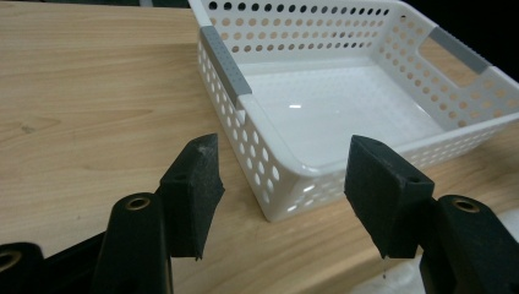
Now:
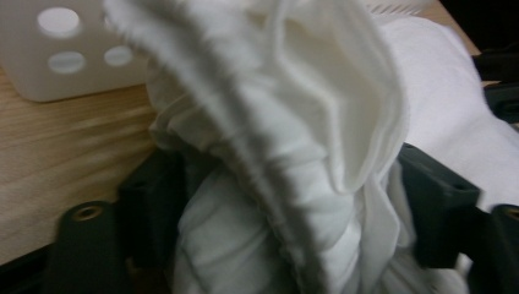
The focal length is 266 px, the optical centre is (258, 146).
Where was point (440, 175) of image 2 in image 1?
on the gripper
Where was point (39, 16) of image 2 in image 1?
[296, 199]
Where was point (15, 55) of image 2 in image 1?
[279, 209]
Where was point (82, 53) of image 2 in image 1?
[298, 204]
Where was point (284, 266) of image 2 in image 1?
out of view
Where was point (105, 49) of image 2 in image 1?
[306, 202]
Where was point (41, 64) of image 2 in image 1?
[284, 210]
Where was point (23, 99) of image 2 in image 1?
[265, 220]
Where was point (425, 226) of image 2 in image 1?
on the gripper
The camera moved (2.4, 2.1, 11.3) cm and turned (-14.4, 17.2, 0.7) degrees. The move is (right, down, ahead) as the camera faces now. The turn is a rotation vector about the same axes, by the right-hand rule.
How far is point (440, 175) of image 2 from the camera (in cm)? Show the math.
Same point in image 1: it moves with the camera, so can't triangulate
Estimated depth: about 6.9 cm
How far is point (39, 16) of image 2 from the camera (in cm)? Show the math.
Same point in image 1: (296, 199)
Lens distortion: small
Corrected for the turn = (296, 199) rotated by (14.4, -17.2, -0.7) degrees = (215, 131)
Parallax in x = 215 - 39 = 176 px
Pixels from centre = 215 - 258 = -43 px
Depth = (focal length * move right - pixels from centre * move ahead) / parallax = (266 * 2.4 - (-43) * 11.3) / 176 = (638.4 - (-485.9)) / 176 = 1124.3 / 176 = 6.4 cm
